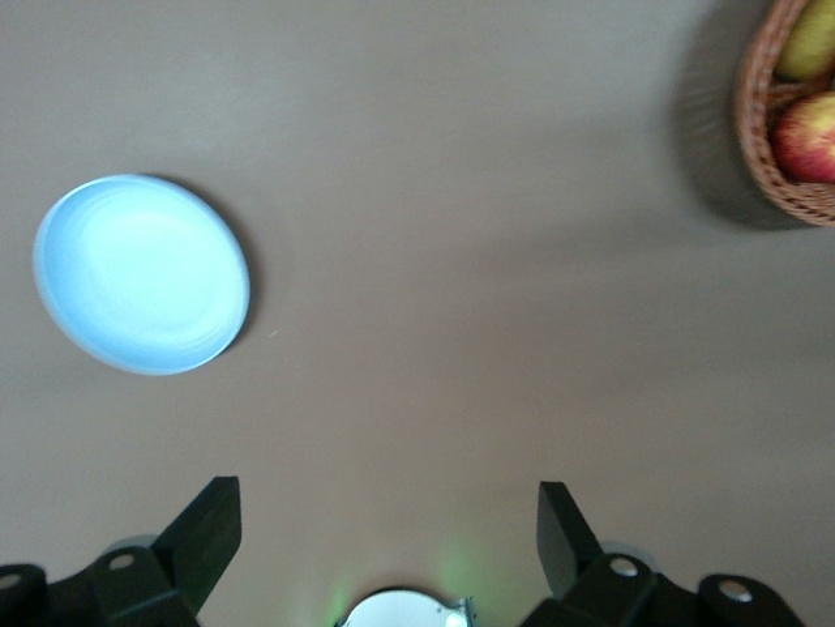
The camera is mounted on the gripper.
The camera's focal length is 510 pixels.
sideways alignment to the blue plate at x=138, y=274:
Left by 0.27 m.
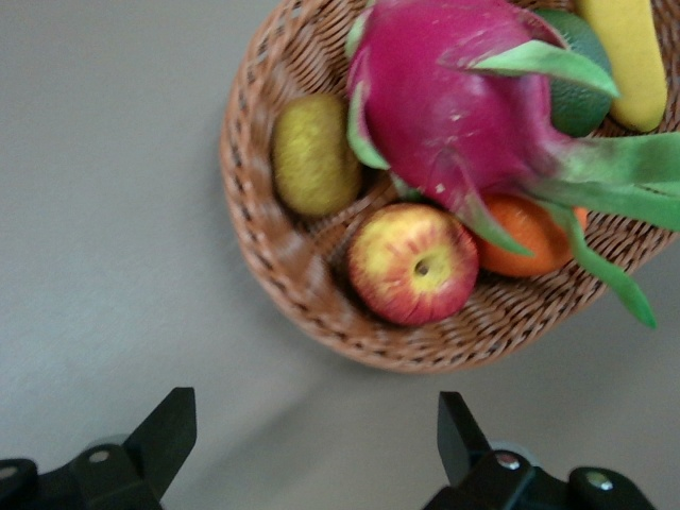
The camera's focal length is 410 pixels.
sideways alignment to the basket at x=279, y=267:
Left by 0.02 m.
